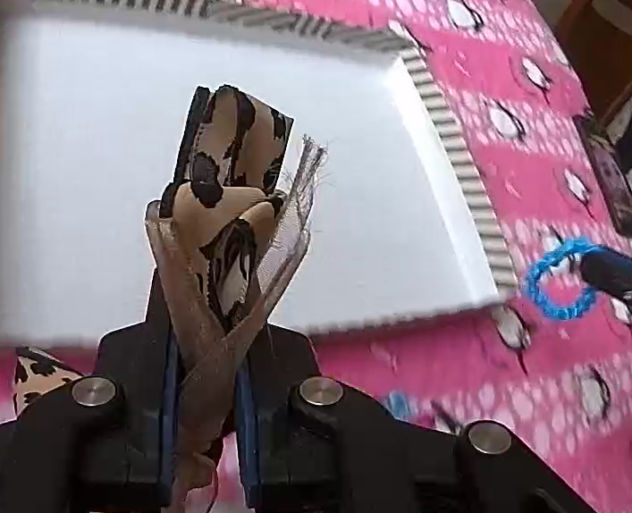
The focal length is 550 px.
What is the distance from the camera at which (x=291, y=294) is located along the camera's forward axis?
0.315 metres

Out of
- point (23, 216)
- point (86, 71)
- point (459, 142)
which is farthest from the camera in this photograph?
point (459, 142)

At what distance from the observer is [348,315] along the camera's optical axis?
32.9 centimetres

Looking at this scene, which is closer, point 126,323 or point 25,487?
point 25,487

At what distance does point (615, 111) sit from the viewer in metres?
1.289

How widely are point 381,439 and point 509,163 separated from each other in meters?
0.473

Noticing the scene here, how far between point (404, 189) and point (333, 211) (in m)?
0.072

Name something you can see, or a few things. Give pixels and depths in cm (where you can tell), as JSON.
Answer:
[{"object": "bracelet", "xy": [561, 281]}, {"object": "wooden chair", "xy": [618, 36], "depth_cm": 109.5}, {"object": "leopard-print hair bow", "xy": [231, 189]}, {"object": "striped white-floored box", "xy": [458, 162], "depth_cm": 40.5}]

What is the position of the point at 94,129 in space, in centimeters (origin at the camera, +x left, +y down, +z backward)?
(12.6, -7.2, -29.1)

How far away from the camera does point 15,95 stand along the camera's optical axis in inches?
10.72

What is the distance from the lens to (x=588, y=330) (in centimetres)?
45.5

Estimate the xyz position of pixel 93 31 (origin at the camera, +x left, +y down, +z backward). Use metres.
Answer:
(0.144, -0.146, -0.318)

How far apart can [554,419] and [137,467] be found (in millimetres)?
395

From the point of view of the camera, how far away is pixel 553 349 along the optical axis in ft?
1.369

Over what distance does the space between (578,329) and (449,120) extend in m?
0.217

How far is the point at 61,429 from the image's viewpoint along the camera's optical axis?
0.214ft

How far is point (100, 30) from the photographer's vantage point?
1.052 ft

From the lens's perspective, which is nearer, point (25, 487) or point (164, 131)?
point (25, 487)
